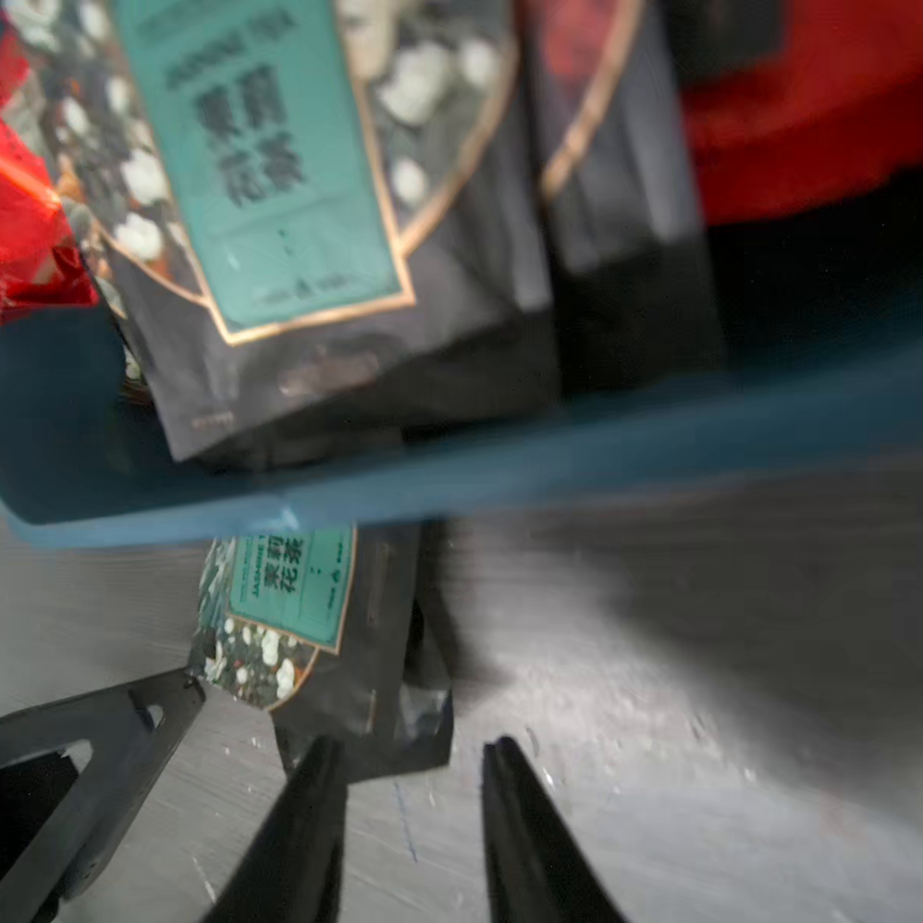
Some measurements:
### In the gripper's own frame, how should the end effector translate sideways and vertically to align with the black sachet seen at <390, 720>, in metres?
0.010 to the left and 0.023 down

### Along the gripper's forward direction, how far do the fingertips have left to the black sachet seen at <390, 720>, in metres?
0.026

